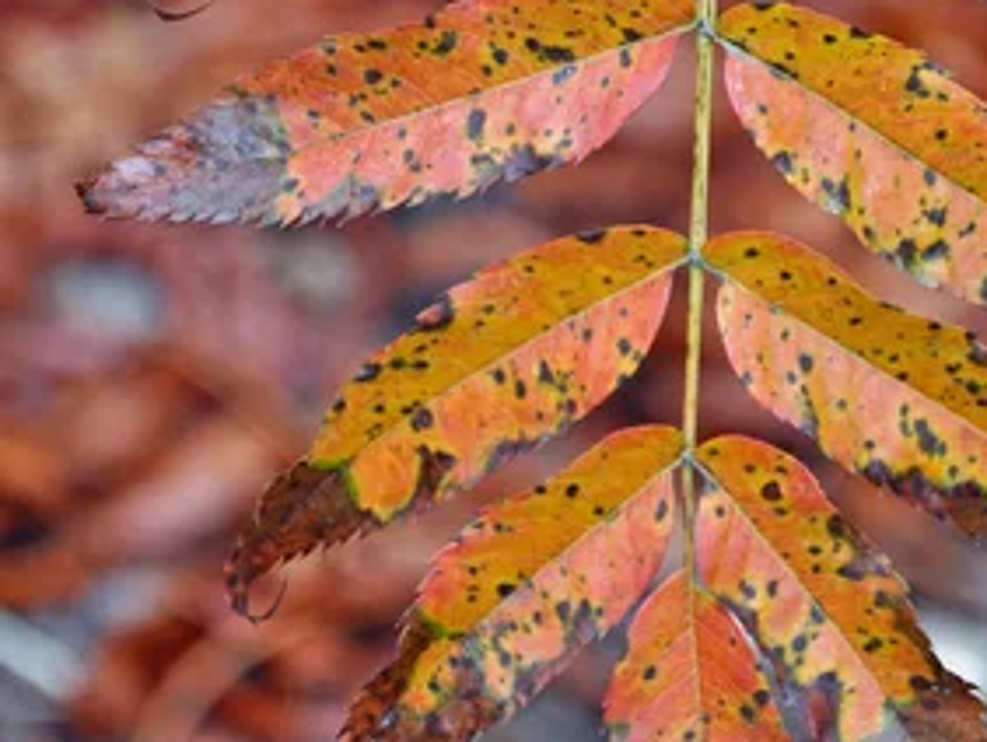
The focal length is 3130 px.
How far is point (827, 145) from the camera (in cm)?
34.9
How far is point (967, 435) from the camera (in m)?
0.337
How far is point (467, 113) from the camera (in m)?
0.346
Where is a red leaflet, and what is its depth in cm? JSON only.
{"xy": [411, 110], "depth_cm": 34.3}
